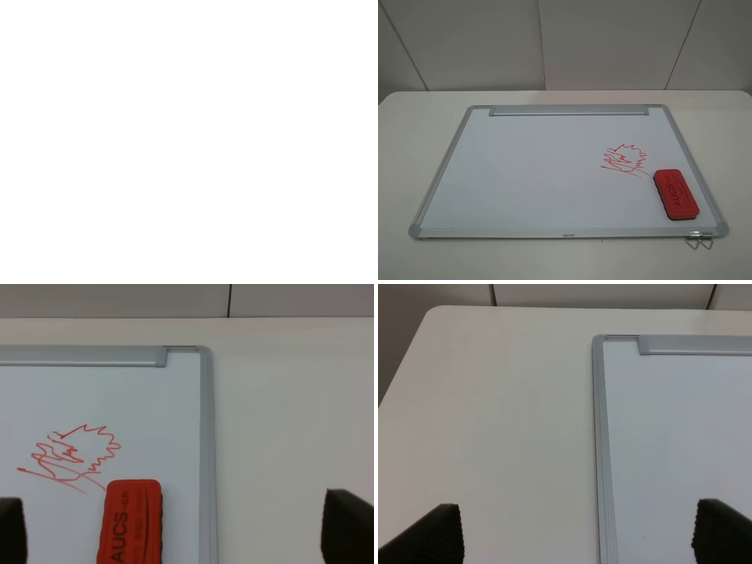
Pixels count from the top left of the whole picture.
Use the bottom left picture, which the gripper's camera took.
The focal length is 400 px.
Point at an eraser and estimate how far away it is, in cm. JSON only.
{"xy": [129, 522], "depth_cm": 37.3}
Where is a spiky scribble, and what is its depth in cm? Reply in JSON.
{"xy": [75, 453], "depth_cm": 46.5}
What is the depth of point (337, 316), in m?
0.633
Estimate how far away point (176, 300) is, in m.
0.640
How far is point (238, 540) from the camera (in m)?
0.383
